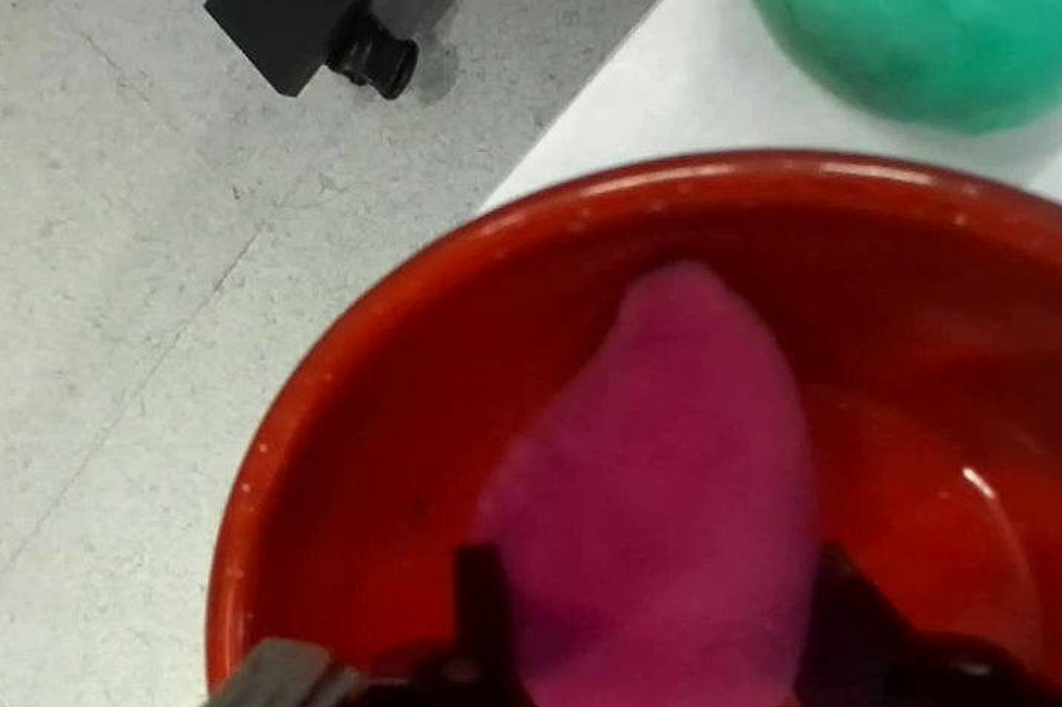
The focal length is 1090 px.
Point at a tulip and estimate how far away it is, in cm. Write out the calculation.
Position in the image: (665, 471)
Opposite edges: (503, 575), (813, 464)
Size in the image = sqrt((813 - 503)**2 + (575 - 464)**2) = 329 px
Actual size ~ 4.5 cm
Distance from the camera = focal length * actual size / size in the image = 1090 * 4.5 / 329 = 14.9 cm
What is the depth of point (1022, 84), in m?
0.15
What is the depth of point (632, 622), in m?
0.15
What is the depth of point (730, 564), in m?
0.14
